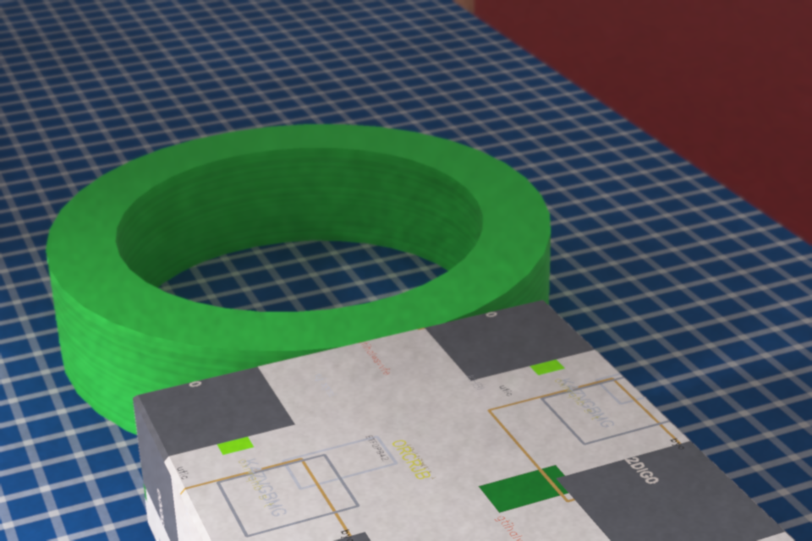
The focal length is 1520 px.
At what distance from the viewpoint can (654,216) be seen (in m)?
0.368

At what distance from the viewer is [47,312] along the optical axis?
0.333m

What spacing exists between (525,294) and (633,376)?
30mm

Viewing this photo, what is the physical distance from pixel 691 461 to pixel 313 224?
5.82 inches

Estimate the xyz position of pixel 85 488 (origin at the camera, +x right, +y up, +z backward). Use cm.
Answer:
(-5.8, -4.0, -27.6)

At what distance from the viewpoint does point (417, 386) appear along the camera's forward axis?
252 millimetres

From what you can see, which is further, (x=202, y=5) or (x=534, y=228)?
(x=202, y=5)

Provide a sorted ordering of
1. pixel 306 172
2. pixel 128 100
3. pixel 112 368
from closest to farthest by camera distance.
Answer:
1. pixel 112 368
2. pixel 306 172
3. pixel 128 100

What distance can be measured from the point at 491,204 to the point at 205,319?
7.2 cm

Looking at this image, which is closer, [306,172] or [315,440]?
[315,440]

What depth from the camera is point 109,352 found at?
0.285 m

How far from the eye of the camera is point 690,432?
287 mm

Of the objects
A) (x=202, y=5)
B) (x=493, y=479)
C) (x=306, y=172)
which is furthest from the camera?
(x=202, y=5)

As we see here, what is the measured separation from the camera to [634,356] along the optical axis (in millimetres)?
312

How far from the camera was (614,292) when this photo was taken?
13.21 inches

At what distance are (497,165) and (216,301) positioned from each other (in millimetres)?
69

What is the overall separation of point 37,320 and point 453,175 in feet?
0.315

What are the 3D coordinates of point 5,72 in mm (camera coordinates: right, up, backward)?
(-122, 61, -464)

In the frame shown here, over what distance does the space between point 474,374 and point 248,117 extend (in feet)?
0.629

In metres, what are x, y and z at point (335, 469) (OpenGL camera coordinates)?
(-0.011, -0.030, -0.232)

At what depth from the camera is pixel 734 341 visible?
0.316 m

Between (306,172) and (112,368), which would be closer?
(112,368)

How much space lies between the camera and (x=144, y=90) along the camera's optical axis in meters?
0.448
